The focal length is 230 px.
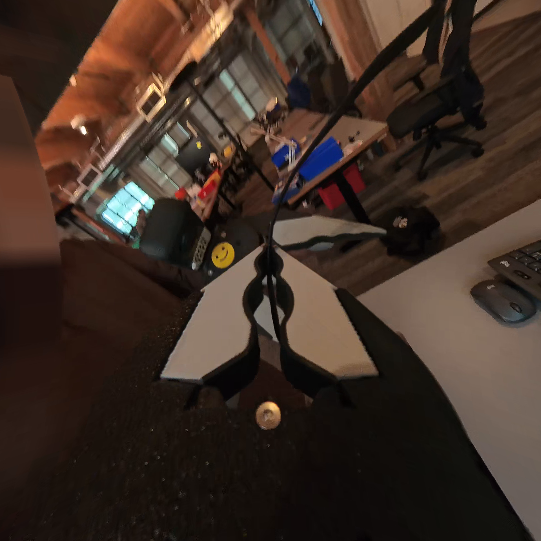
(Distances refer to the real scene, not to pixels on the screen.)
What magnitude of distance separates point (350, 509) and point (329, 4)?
2.878 metres

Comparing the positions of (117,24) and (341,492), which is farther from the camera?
(117,24)

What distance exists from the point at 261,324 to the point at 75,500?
16.3cm

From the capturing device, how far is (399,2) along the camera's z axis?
3.791 m

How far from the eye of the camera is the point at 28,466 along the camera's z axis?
0.233m

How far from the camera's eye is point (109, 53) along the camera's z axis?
3740 millimetres

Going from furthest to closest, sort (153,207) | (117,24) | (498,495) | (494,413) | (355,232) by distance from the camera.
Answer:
(117,24), (494,413), (498,495), (355,232), (153,207)

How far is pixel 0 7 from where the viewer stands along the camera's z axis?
66.65 inches

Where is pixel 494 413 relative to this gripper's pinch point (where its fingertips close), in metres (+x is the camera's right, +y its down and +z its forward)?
(0.361, 0.244, 0.212)

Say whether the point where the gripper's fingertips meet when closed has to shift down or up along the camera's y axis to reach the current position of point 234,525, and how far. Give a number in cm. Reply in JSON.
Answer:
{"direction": "down", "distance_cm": 5.6}

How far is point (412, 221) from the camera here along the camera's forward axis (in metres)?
1.323

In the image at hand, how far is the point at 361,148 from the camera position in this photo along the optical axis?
1438 millimetres

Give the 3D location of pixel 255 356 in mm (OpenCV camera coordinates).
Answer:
(-5, 29, 76)

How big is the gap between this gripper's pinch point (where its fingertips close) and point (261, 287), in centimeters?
4.9

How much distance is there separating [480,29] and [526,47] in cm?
144.2

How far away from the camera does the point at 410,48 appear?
407.5 centimetres

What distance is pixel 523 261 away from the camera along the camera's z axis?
1.441ft

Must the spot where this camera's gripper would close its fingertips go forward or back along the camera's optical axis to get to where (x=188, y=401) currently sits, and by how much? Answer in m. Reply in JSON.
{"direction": "back", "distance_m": 0.095}

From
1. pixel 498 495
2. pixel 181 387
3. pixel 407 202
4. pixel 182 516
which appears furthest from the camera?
pixel 407 202

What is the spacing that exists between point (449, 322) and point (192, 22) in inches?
281.52

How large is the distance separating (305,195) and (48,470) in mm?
1694

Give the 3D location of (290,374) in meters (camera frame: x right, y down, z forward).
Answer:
(0.007, 0.035, 0.075)

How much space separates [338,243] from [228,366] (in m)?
2.158

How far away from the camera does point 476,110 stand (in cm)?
150.8

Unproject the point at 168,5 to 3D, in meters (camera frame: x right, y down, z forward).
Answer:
(-1.645, -4.268, 3.656)

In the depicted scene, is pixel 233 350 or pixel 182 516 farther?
pixel 233 350

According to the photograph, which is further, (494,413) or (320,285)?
(494,413)
